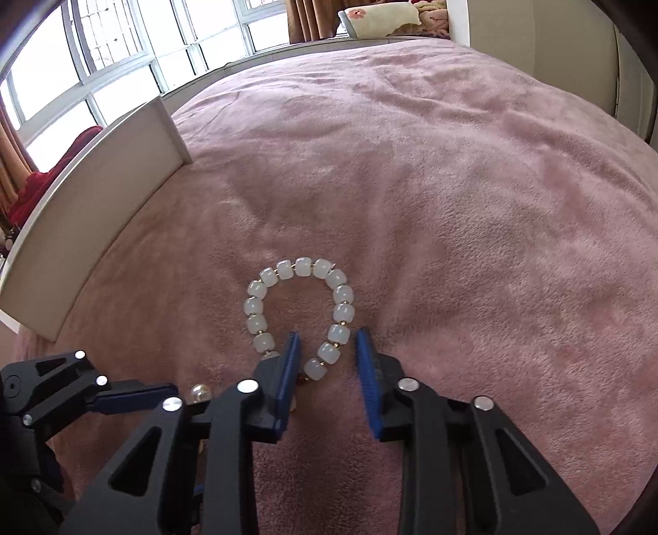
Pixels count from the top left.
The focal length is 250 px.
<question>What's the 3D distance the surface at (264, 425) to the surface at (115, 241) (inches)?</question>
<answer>10.2 in</answer>
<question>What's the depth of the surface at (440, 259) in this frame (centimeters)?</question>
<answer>11.1 cm</answer>
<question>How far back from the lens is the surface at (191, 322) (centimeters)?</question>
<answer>12.5 cm</answer>
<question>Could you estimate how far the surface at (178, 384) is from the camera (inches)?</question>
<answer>4.2 in</answer>
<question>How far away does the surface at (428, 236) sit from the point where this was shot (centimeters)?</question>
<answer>12.0 cm</answer>
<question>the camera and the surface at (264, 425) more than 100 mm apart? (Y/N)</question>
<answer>N</answer>
